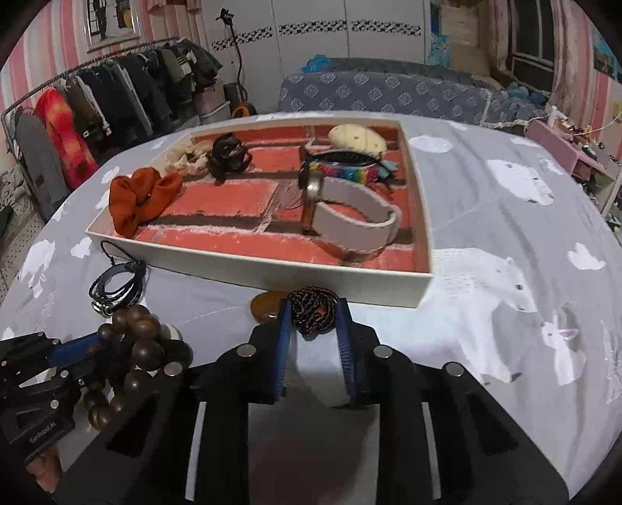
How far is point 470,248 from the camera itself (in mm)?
152

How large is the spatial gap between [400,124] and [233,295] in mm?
256

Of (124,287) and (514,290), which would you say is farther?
(124,287)

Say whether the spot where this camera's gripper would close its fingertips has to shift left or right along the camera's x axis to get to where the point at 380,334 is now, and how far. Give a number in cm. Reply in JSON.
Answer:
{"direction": "right", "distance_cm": 3.8}

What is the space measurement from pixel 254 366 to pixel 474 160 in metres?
0.312

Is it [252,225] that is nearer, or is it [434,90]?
[252,225]

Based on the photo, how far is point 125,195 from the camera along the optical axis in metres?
0.187

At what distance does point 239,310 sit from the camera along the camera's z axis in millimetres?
145

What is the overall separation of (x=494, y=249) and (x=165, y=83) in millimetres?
2209

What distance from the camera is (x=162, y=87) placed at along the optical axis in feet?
4.289

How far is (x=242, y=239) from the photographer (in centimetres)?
18.7

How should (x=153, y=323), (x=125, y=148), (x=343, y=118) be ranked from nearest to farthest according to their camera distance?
(x=153, y=323)
(x=343, y=118)
(x=125, y=148)

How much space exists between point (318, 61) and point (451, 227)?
2728 millimetres

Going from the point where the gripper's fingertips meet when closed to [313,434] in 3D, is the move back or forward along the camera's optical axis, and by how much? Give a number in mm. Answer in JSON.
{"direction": "back", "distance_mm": 38}

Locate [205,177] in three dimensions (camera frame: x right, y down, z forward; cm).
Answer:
(-13.1, -8.8, 27.1)

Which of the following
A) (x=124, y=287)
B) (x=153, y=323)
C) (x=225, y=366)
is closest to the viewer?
(x=225, y=366)

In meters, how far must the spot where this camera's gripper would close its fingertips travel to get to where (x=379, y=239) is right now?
0.063

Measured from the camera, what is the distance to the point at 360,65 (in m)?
2.117

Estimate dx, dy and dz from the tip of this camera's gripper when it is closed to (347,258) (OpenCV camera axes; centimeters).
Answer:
(2.4, -2.9, 3.4)

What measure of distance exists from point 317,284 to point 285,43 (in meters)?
3.456

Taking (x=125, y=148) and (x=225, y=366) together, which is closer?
(x=225, y=366)

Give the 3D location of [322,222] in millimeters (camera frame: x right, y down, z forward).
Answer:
(7, -17, 154)

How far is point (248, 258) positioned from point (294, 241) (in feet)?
0.180

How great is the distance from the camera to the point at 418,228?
0.495 ft

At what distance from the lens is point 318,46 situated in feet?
7.507

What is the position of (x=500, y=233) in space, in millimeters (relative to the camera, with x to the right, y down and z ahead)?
(159, -12, 154)

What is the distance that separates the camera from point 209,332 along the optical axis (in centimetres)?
13.5
